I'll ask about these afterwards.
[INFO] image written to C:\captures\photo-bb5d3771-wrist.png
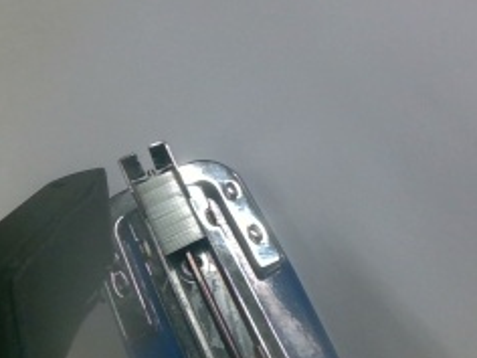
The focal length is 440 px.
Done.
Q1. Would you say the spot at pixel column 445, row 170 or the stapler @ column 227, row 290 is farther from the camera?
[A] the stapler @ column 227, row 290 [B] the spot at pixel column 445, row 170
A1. [B]

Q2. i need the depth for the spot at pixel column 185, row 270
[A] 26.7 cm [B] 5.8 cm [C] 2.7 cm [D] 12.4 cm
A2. [D]

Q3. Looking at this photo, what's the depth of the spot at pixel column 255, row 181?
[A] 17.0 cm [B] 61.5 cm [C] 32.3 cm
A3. [A]

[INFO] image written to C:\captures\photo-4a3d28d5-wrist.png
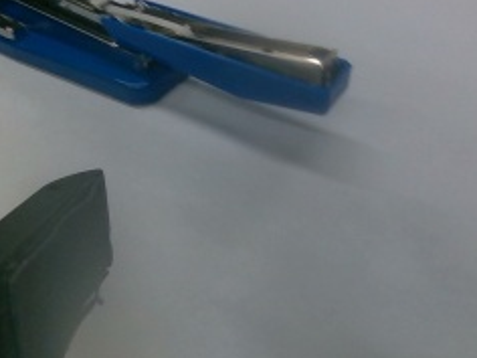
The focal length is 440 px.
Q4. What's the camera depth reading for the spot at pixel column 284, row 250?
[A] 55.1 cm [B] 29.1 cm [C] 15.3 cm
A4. [C]

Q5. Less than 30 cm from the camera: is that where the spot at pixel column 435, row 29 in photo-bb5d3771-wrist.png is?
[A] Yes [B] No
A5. [A]

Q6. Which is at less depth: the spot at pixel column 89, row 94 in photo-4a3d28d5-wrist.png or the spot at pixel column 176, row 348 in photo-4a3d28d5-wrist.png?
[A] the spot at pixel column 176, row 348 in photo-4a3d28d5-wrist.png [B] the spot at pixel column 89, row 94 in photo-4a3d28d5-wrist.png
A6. [A]

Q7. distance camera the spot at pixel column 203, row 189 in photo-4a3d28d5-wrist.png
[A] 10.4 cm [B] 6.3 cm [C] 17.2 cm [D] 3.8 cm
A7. [C]

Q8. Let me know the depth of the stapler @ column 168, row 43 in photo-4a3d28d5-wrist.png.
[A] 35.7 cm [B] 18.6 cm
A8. [B]

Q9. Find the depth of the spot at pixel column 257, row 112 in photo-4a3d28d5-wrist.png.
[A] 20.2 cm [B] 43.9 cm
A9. [A]

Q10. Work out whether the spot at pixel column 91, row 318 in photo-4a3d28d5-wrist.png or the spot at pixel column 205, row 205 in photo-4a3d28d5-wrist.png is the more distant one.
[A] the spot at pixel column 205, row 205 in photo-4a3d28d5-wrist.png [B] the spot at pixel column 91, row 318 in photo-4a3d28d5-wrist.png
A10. [A]

